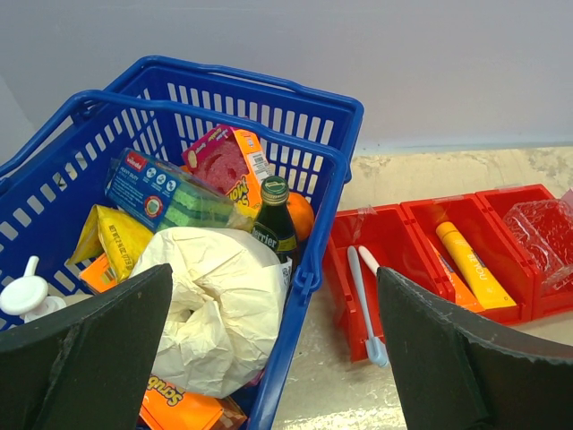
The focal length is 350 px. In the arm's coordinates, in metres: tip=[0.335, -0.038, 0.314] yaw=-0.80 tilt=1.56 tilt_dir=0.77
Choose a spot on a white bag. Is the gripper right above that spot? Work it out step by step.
White bag: at (219, 335)
Where the gripper would land: (271, 359)
Error right in the image ≈ -0.033 m
Error up in the image ≈ 0.008 m
Image right, in the arm's axes = (cos(yaw), sin(yaw)) = (cos(-0.80), sin(-0.80)) = (0.697, -0.717)
Image up, in the arm's axes = (-sin(yaw), cos(yaw)) = (0.717, 0.697)
Move = error right · image right + error up · image up = -0.033 · (0.697, -0.717) + 0.008 · (0.717, 0.697) = (-0.017, 0.029) m
Target = tip + move = (0.335, -0.038) + (-0.017, 0.029) = (0.318, -0.009) m
Length of the move = √((-0.017)² + 0.029²) = 0.034 m
Lined up (within 0.02 m)? 0.034 ≥ 0.02, so no
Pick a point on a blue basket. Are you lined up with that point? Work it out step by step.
Blue basket: at (52, 181)
Where the gripper would land: (271, 359)
Error right in the image ≈ -0.222 m
Error up in the image ≈ 0.172 m
Image right, in the arm's axes = (cos(yaw), sin(yaw)) = (cos(-0.80), sin(-0.80)) = (0.697, -0.717)
Image up, in the arm's axes = (-sin(yaw), cos(yaw)) = (0.717, 0.697)
Move = error right · image right + error up · image up = -0.222 · (0.697, -0.717) + 0.172 · (0.717, 0.697) = (-0.031, 0.279) m
Target = tip + move = (0.335, -0.038) + (-0.031, 0.279) = (0.304, 0.241) m
Length of the move = √((-0.031)² + 0.279²) = 0.281 m
Lined up (within 0.02 m)? 0.281 ≥ 0.02, so no
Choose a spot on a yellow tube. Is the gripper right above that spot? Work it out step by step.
Yellow tube: at (490, 293)
Where the gripper would land: (271, 359)
Error right in the image ≈ 0.274 m
Error up in the image ≈ 0.136 m
Image right, in the arm's axes = (cos(yaw), sin(yaw)) = (cos(-0.80), sin(-0.80)) = (0.697, -0.717)
Image up, in the arm's axes = (-sin(yaw), cos(yaw)) = (0.717, 0.697)
Move = error right · image right + error up · image up = 0.274 · (0.697, -0.717) + 0.136 · (0.717, 0.697) = (0.288, -0.102) m
Target = tip + move = (0.335, -0.038) + (0.288, -0.102) = (0.623, -0.140) m
Length of the move = √(0.288² + (-0.102)²) = 0.306 m
Lined up (within 0.02 m)? 0.306 ≥ 0.02, so no
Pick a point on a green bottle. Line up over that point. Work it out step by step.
Green bottle: at (273, 228)
Where the gripper would land: (271, 359)
Error right in the image ≈ -0.003 m
Error up in the image ≈ 0.149 m
Image right, in the arm's axes = (cos(yaw), sin(yaw)) = (cos(-0.80), sin(-0.80)) = (0.697, -0.717)
Image up, in the arm's axes = (-sin(yaw), cos(yaw)) = (0.717, 0.697)
Move = error right · image right + error up · image up = -0.003 · (0.697, -0.717) + 0.149 · (0.717, 0.697) = (0.105, 0.106) m
Target = tip + move = (0.335, -0.038) + (0.105, 0.106) = (0.440, 0.068) m
Length of the move = √(0.105² + 0.106²) = 0.149 m
Already lined up (within 0.02 m)? 0.149 ≥ 0.02, so no
